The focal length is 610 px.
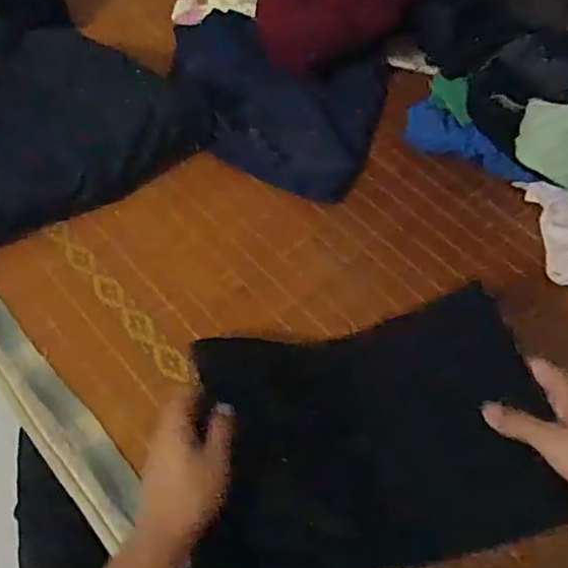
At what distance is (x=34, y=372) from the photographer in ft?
2.11

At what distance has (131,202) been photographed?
2.502 ft

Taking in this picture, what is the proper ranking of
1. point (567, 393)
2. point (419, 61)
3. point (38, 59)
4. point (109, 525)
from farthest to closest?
point (419, 61), point (38, 59), point (109, 525), point (567, 393)

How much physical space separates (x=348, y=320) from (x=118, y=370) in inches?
10.38

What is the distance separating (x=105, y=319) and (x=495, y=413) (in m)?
0.42

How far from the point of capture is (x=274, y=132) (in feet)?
2.69

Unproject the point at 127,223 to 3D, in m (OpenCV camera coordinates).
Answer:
(-0.197, -0.077, 0.750)

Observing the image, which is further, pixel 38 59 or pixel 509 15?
pixel 38 59

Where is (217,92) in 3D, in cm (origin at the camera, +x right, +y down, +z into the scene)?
(-9.1, -25.7, 80.9)

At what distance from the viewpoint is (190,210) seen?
76.5 cm

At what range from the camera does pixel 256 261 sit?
0.74 meters

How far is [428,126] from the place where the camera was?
0.80 metres

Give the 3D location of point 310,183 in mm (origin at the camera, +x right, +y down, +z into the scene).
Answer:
(32, -135, 816)

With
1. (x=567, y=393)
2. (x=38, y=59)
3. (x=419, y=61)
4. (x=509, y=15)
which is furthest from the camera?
(x=419, y=61)

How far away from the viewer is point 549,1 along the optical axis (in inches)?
26.17

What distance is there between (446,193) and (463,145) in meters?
0.07

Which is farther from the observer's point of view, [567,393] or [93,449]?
[93,449]

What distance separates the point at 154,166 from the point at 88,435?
35.0 centimetres

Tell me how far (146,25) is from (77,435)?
63.8 centimetres

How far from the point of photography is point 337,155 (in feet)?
2.72

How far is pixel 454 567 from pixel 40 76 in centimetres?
72.9

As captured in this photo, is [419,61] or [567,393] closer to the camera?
[567,393]

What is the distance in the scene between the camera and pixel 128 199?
0.76m
